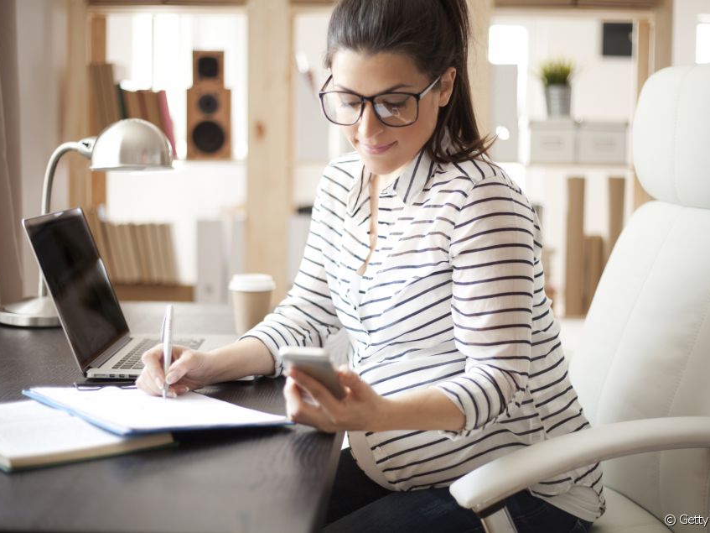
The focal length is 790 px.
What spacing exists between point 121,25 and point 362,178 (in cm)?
243

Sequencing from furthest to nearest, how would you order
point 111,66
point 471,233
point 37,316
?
point 111,66, point 37,316, point 471,233

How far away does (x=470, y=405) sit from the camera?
3.10 feet

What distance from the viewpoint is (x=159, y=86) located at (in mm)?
3387

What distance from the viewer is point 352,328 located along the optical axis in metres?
1.20

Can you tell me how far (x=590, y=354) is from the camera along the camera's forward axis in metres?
1.38

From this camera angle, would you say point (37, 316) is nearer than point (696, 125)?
No

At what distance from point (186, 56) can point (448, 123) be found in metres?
2.64

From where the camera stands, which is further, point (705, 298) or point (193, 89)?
point (193, 89)

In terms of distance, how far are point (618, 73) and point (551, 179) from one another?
0.63 meters

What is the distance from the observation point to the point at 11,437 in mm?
829

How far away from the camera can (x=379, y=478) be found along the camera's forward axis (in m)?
1.11

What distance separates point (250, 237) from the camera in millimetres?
2795

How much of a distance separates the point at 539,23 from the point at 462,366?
3.20 metres

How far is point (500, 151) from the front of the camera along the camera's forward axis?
2.81 m

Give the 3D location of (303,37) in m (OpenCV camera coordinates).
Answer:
(-0.23, -1.05, 3.64)

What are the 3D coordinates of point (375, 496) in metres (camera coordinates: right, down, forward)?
(0.03, 0.34, 1.18)

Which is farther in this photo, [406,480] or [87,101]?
[87,101]

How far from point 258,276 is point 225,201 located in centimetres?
230

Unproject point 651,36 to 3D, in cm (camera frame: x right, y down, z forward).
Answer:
(104, -81, 277)

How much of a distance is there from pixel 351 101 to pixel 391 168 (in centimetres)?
12

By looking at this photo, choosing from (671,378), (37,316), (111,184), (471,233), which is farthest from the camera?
(111,184)

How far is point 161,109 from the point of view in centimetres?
283
